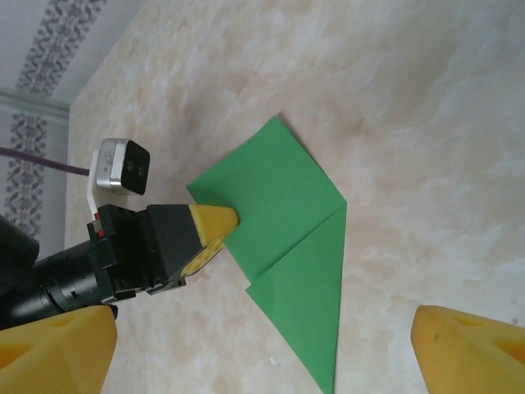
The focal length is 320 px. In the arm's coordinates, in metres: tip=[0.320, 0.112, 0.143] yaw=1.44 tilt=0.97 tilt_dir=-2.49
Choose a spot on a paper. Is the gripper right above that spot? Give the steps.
Paper: pixel (298, 293)
Where the gripper would land: (428, 288)
Offset right in the picture ~ -0.088 m
Offset up in the picture ~ -0.008 m
Picture right, in the arm's axes = (cos(yaw), sin(yaw)) = (cos(1.44), sin(1.44)) = (0.130, 0.991)
Picture up, in the arm's axes = (-sin(yaw), cos(yaw)) = (-0.991, 0.130)
Move = offset right * picture right + offset up * picture up = -0.088 * (0.130, 0.991) + (-0.008) * (-0.991, 0.130) = (-0.004, -0.088) m
New position = tip + move = (0.320, 0.112) + (-0.004, -0.088) = (0.316, 0.024) m
Distance to move = sqrt((-0.004)**2 + (-0.088)**2) = 0.088 m
Lined up (within 0.02 m)? 0.088 >= 0.02, so no
